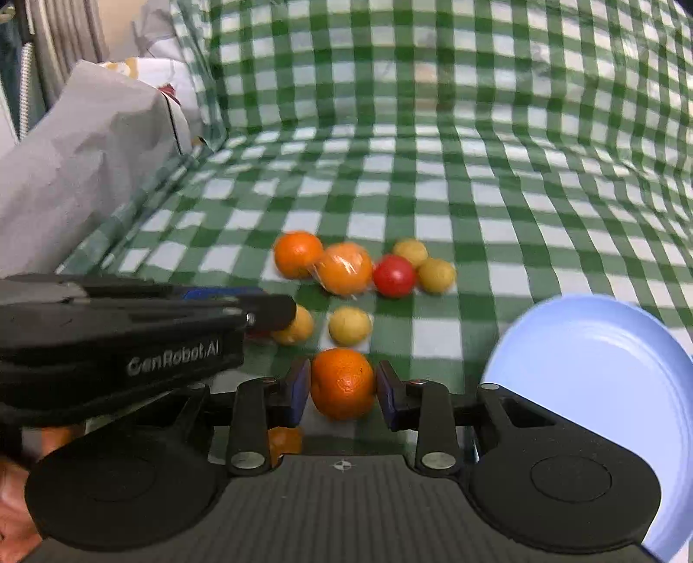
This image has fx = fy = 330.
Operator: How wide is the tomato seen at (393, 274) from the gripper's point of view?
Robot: My estimate is 31 mm.
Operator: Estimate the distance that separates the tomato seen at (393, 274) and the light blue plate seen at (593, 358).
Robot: Somewhere around 160 mm.
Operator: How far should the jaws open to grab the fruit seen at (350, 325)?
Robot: roughly 27 mm
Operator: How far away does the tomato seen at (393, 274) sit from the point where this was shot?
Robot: The camera is 229 mm from the tomato seen at (393, 274).
